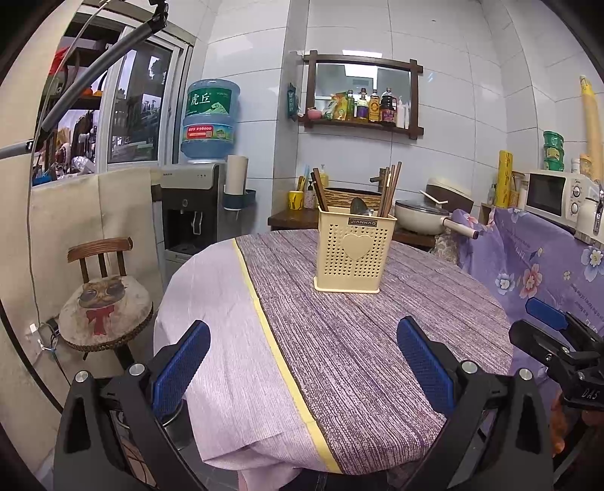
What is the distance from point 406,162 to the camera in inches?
49.11

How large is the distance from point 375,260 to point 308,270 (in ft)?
0.547

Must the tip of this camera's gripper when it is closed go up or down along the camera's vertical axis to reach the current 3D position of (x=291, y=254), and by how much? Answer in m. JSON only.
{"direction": "up", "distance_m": 0.032}

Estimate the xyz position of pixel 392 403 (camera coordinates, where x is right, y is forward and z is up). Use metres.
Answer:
(0.098, 0.203, -0.164)

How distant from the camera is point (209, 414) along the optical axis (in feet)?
0.578

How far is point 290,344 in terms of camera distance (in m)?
0.296

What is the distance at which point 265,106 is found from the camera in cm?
95.5

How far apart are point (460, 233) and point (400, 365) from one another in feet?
2.637

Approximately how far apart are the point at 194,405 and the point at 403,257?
64.6cm

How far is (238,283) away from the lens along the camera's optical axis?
0.443 m

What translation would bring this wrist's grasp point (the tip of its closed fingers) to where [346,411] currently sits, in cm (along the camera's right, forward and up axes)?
(4.5, 6.6, -12.8)

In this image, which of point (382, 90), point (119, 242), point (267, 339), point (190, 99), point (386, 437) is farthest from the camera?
point (382, 90)

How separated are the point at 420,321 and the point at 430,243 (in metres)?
0.708

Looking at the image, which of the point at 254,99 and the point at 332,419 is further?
the point at 254,99

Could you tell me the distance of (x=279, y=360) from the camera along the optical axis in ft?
0.866

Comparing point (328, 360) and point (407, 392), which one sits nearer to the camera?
point (407, 392)

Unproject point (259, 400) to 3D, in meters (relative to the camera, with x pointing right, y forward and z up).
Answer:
(-0.045, 0.203, -0.152)

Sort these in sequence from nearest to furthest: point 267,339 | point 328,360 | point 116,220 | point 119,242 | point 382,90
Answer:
point 328,360, point 267,339, point 119,242, point 116,220, point 382,90

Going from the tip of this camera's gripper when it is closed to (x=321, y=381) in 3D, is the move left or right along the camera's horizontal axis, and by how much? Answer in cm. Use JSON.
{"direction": "right", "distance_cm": 2.2}

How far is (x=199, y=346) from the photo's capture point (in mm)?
94

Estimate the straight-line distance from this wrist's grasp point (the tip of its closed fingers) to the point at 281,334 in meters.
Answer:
0.201

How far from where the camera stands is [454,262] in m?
0.898

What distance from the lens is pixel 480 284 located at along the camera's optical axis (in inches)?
19.72

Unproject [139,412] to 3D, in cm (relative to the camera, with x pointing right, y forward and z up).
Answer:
(-4.7, 4.2, -4.5)

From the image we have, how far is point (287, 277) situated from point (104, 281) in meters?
0.616

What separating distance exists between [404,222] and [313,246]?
21.18 inches
